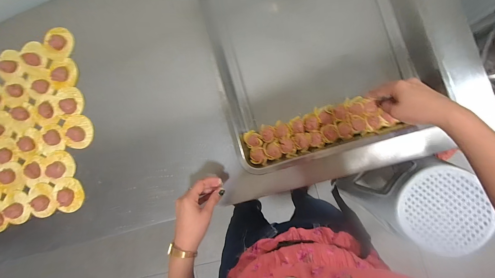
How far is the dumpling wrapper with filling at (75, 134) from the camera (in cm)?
56.8
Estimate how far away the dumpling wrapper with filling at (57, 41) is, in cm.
57.1
